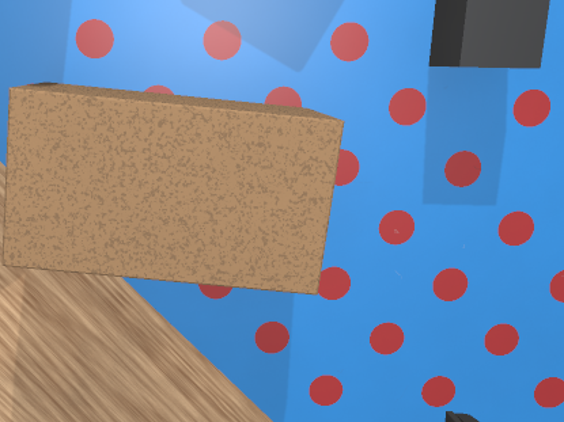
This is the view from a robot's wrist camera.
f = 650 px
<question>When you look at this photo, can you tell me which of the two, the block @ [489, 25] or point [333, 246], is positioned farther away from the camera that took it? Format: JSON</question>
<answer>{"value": "point [333, 246]"}</answer>
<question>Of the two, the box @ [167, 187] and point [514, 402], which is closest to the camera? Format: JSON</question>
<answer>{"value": "box @ [167, 187]"}</answer>
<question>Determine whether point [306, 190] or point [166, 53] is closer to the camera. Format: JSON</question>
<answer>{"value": "point [306, 190]"}</answer>
